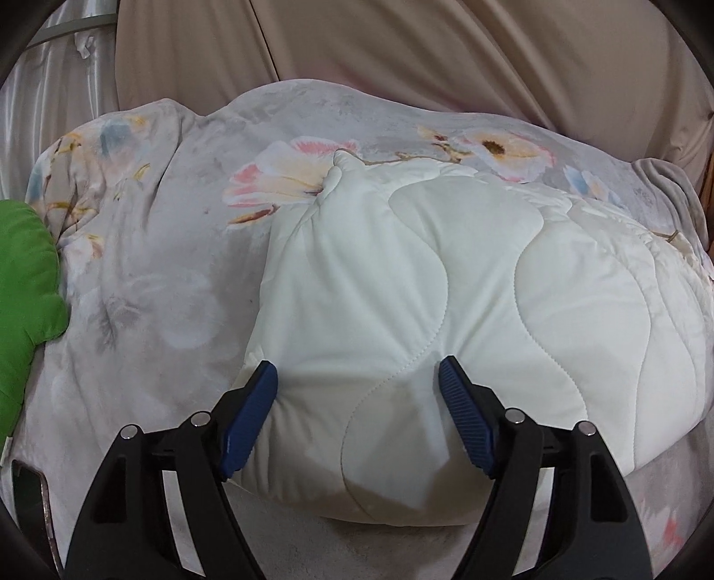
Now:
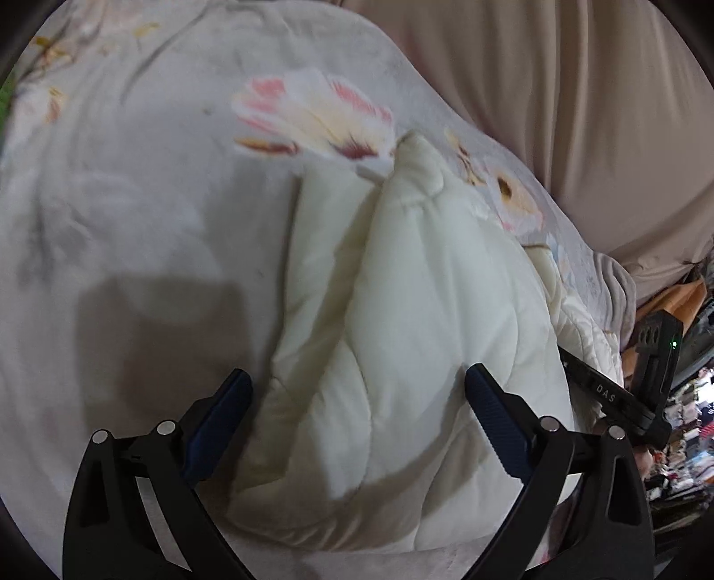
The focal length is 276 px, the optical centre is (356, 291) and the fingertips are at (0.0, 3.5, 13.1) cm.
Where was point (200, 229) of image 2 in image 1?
[208, 287]
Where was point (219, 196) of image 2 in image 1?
[220, 263]
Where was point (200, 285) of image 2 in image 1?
[209, 320]
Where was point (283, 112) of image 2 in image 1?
[262, 186]
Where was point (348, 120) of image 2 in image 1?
[316, 167]
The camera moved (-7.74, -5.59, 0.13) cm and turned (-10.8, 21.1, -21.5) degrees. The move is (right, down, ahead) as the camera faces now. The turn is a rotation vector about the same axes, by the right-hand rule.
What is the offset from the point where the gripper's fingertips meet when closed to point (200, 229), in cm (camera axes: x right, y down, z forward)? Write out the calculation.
Match in image 1: (208, 287)
Lens distortion: large, but it has little effect on this depth
Without the rotation = (208, 287) rotated by (10.8, -21.1, 21.5) degrees = (55, 123)
Shift in x = 55 - 200 = -145 px
Pixels from centre = 55 - 356 = -301 px
Depth = (focal length * move right - pixels from centre * move ahead) / shift = (276 * (-7.74) - (-301) * 0.13) / (-145) = (-2136.24 - (-39.13)) / (-145) = -2097.11 / (-145) = 14.5 cm
Right of the camera: about -9.4 cm
Down from the camera: about -3.7 cm
From the fingertips = (right, down, depth) - fingertips = (-9.4, -3.7, 14.5) - (0.0, 3.5, 13.1) = (-9.4, -7.2, 1.4) cm
Is that point where the fingertips would close? no
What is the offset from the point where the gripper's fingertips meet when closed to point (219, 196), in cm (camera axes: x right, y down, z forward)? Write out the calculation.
Match in image 1: (220, 263)
Lens distortion: large, but it has little effect on this depth
Without the rotation = (220, 263) rotated by (10.8, -21.1, 21.5) degrees = (86, 99)
Shift in x = 86 - 219 = -133 px
Pixels from centre = 86 - 356 = -270 px
Depth = (focal length * move right - pixels from centre * move ahead) / shift = (276 * (-7.74) - (-270) * 0.13) / (-133) = (-2136.24 - (-35.1)) / (-133) = -2101.14 / (-133) = 15.8 cm
Right of the camera: about -9.0 cm
Down from the camera: about -6.2 cm
From the fingertips = (right, down, depth) - fingertips = (-9.0, -6.2, 15.8) - (0.0, 3.5, 13.1) = (-9.0, -9.7, 2.7) cm
Is that point where the fingertips would close? no
